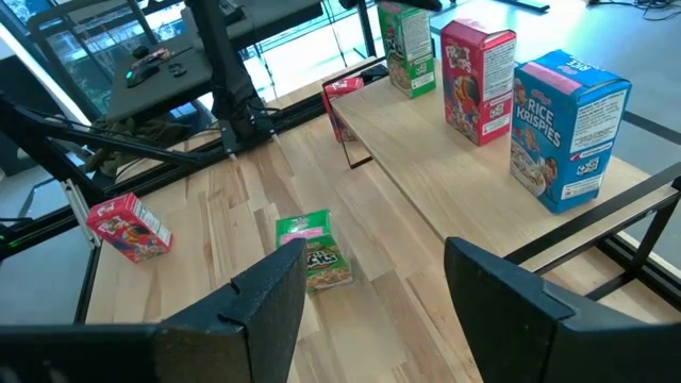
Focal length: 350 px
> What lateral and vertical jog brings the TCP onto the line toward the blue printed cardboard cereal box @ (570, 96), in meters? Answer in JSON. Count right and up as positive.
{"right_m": 0.146, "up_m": 0.035}
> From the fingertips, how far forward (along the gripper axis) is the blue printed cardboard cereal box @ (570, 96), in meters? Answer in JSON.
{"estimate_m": 0.152}
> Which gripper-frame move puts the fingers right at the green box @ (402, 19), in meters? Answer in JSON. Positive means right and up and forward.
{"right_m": 0.060, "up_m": 0.108, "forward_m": 0.387}
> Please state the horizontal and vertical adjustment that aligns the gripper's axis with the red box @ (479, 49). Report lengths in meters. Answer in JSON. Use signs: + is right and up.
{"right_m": 0.116, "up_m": 0.069}
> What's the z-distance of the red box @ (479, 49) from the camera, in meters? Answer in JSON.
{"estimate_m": 0.327}
